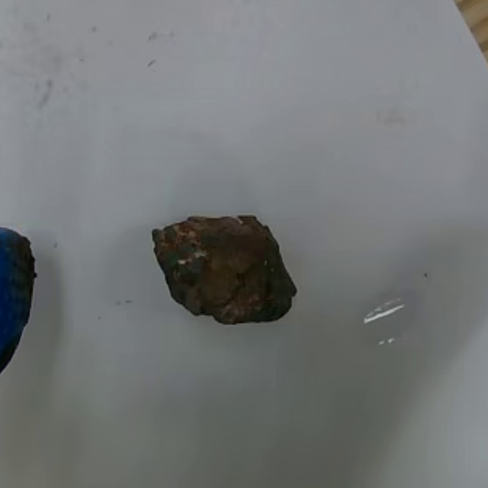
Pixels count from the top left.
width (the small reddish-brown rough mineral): 2.2 cm
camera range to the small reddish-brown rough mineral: 10.5 cm
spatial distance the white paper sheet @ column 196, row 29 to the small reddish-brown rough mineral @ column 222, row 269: 4.2 cm
